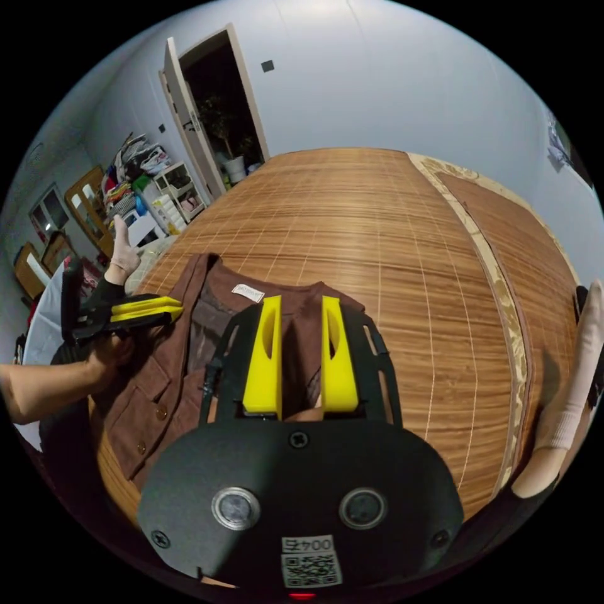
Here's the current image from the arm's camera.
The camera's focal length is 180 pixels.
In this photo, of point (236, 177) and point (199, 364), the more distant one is point (236, 177).
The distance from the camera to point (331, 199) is 440mm.
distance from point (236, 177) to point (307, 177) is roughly 3102mm
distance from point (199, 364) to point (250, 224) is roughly 369mm
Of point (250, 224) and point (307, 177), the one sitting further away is point (307, 177).
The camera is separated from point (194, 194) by 2006mm.
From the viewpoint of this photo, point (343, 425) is 49mm away.
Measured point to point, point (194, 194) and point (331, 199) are 2695mm apart.
